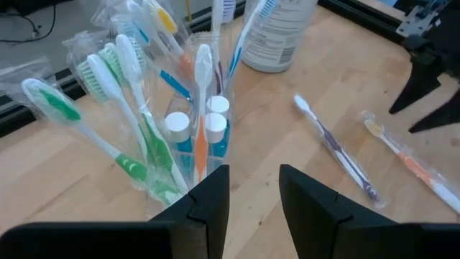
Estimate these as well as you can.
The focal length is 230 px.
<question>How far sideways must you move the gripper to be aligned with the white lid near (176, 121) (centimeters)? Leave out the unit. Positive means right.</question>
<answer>-6.1</answer>
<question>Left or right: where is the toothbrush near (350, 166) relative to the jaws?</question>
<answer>right</answer>
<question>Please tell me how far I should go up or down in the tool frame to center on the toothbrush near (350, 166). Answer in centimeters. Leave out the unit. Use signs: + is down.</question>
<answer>9.5</answer>
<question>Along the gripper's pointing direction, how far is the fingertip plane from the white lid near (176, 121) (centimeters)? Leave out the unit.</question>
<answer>10.6</answer>
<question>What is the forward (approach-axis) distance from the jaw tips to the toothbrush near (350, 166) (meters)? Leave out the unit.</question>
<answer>0.182</answer>
